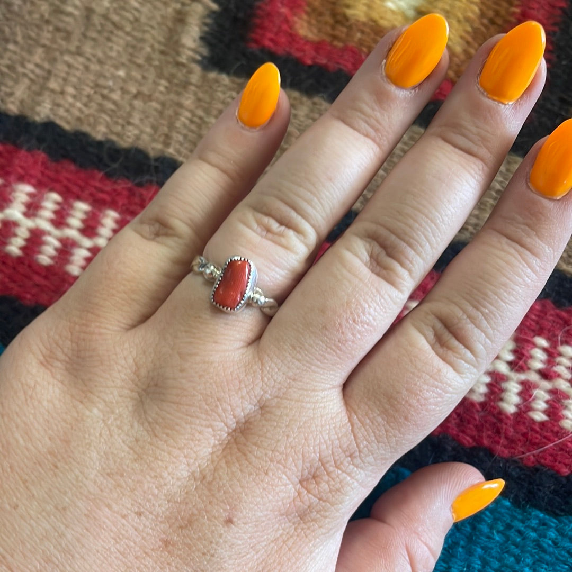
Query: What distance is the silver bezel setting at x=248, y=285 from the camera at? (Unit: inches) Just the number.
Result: 7.7
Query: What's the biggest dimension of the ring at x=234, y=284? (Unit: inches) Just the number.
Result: 0.8
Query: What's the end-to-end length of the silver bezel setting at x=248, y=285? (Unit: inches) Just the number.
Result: 0.5
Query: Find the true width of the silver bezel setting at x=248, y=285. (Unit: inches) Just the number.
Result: 0.3
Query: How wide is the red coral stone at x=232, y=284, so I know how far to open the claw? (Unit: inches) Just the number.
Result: 0.2
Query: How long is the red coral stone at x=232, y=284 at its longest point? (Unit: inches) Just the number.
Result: 0.4
